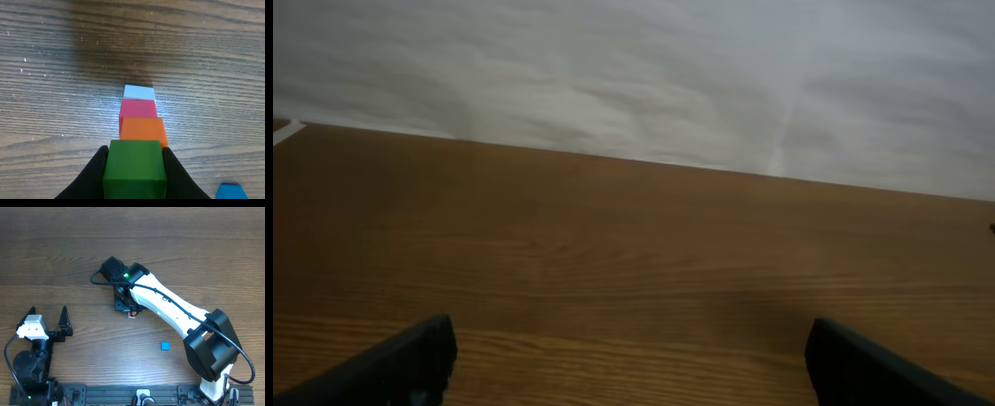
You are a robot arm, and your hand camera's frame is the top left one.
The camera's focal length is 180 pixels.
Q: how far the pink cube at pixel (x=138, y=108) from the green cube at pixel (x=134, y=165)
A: 2.4 inches
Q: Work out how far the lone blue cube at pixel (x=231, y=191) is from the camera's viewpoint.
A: 8.1 inches
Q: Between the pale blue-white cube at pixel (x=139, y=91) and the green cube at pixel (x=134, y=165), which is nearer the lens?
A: the green cube
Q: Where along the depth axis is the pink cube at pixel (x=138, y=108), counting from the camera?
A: 5.4 inches
